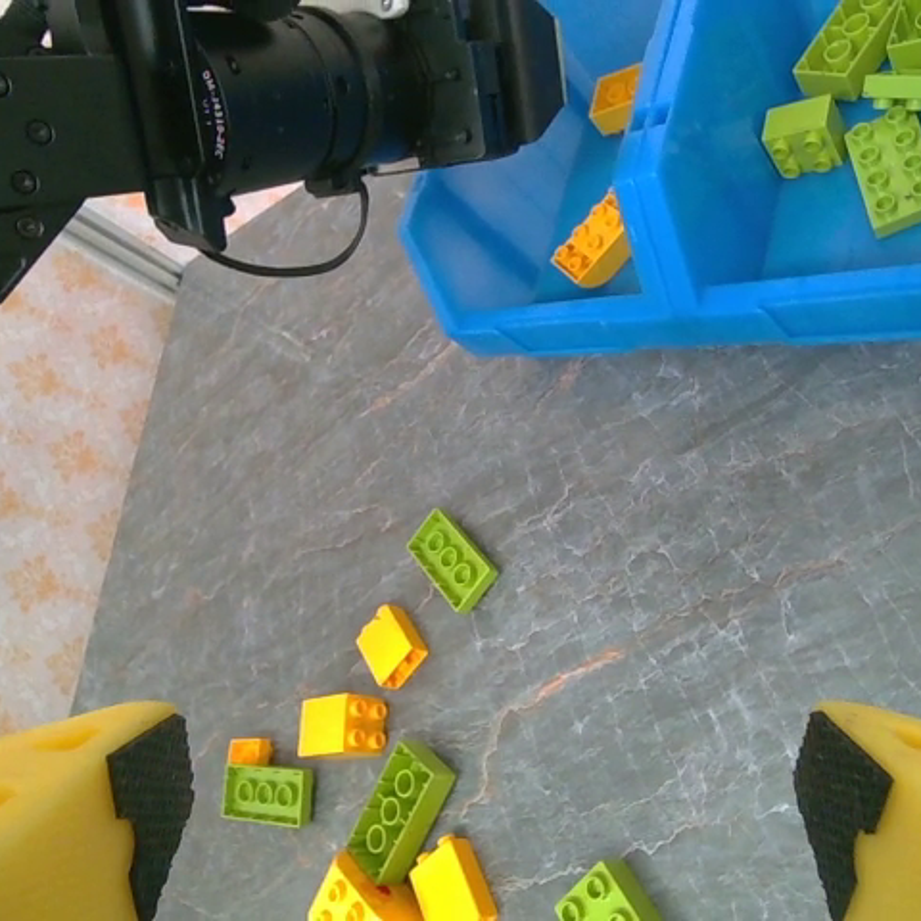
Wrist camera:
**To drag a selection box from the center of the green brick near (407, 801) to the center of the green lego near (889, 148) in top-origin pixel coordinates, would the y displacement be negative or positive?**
negative

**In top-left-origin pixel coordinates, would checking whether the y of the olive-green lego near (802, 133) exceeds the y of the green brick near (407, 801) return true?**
no

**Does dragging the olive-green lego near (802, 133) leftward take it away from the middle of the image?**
no

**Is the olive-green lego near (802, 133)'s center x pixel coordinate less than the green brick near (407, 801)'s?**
no

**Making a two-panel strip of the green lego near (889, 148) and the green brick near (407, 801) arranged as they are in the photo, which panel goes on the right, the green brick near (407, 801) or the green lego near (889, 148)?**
the green lego

